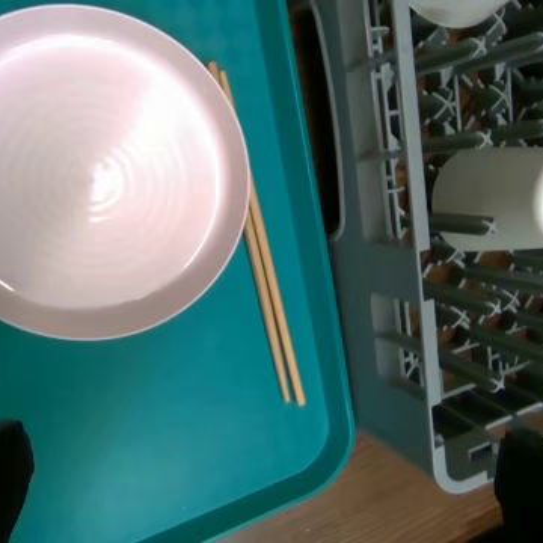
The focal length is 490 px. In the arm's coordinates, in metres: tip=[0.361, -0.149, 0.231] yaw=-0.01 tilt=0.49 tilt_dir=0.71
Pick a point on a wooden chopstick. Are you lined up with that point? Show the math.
Wooden chopstick: pixel (261, 261)
Spot straight below the gripper: (128, 277)
Gap right in the image ≈ 0.089 m
Gap up in the image ≈ 0.007 m
Image right, in the arm's axes = (cos(yaw), sin(yaw)) = (cos(-0.01), sin(-0.01)) = (1.000, -0.010)
Image up, in the arm's axes = (-sin(yaw), cos(yaw)) = (0.010, 1.000)
Move = gap right × image right + gap up × image up = 0.089 × (1.000, -0.010) + 0.007 × (0.010, 1.000) = (0.089, 0.006) m
Goal = tip + move = (0.361, -0.149) + (0.089, 0.006) = (0.450, -0.143) m
Distance to move = √(0.089² + 0.006²) = 0.089 m
Lined up (within 0.02 m)? 0.089 ≥ 0.02, so no
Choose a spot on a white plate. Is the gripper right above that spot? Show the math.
White plate: pixel (74, 160)
Spot straight below the gripper: (128, 277)
Gap right in the image ≈ -0.029 m
Gap up in the image ≈ 0.071 m
Image right, in the arm's axes = (cos(yaw), sin(yaw)) = (cos(-0.01), sin(-0.01)) = (1.000, -0.010)
Image up, in the arm's axes = (-sin(yaw), cos(yaw)) = (0.010, 1.000)
Move = gap right × image right + gap up × image up = -0.029 × (1.000, -0.010) + 0.071 × (0.010, 1.000) = (-0.028, 0.071) m
Goal = tip + move = (0.361, -0.149) + (-0.028, 0.071) = (0.333, -0.078) m
Distance to move = √((-0.028)² + 0.071²) = 0.076 m
Lined up (within 0.02 m)? 0.076 ≥ 0.02, so no
